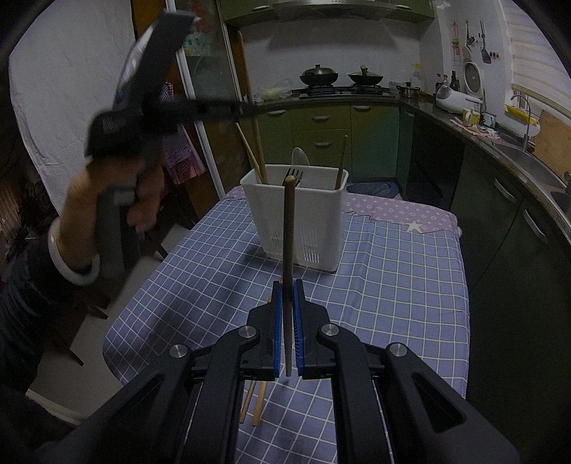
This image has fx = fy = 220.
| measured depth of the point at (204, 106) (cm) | 12.6 |
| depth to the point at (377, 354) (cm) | 7.0 |
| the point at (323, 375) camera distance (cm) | 6.8 |
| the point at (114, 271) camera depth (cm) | 14.3 |
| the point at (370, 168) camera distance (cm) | 172.1 |
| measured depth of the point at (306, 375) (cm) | 6.8 |
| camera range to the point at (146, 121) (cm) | 10.4 |
